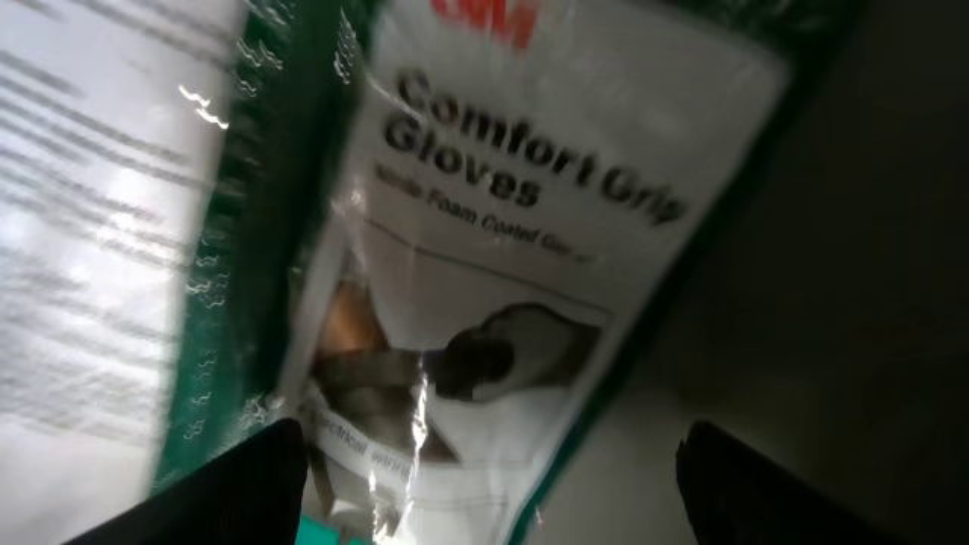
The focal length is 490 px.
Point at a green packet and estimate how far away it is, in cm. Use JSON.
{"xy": [495, 153], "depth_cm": 8.6}
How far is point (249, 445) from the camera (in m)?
0.079
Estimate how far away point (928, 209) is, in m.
0.090
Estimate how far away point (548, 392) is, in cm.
10.3
